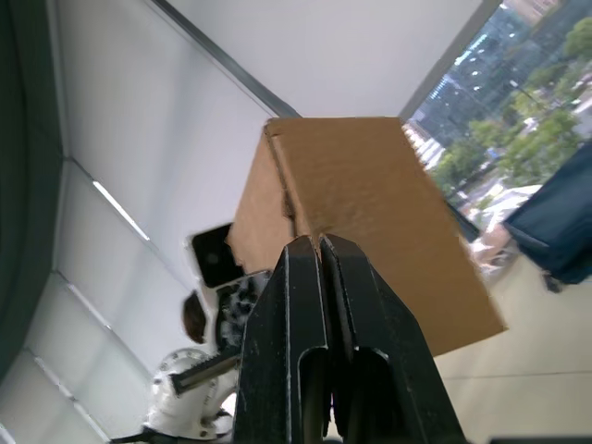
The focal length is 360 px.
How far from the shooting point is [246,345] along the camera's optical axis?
6.3cm

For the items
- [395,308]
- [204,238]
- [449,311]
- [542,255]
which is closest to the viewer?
[395,308]

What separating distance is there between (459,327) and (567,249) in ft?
1.225

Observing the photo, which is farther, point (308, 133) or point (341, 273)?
point (308, 133)

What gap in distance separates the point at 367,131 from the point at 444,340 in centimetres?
7.7

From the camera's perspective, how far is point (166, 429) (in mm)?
283

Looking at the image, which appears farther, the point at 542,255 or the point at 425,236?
the point at 542,255

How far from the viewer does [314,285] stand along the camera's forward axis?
0.071m

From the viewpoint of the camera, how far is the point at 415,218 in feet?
0.412

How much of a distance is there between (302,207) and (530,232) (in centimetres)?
42.0

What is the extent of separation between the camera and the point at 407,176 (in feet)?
0.429

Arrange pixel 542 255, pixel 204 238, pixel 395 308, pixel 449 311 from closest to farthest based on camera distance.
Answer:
pixel 395 308 < pixel 449 311 < pixel 204 238 < pixel 542 255

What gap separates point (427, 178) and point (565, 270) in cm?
37.2

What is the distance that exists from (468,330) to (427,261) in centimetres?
2.6

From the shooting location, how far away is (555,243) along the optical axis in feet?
1.309

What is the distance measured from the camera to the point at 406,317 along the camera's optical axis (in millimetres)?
67

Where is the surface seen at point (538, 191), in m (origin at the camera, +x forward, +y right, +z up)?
(0.479, 0.322, 0.037)

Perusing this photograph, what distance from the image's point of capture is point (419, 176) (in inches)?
5.19

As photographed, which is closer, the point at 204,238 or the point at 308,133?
the point at 308,133

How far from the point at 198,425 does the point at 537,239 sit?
0.405m

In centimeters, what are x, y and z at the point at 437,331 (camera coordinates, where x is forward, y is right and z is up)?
(11.5, 4.5, -3.6)

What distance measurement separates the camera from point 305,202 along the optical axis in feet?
0.382

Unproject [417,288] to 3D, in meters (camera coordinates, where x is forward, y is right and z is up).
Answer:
(0.118, 0.039, -0.022)
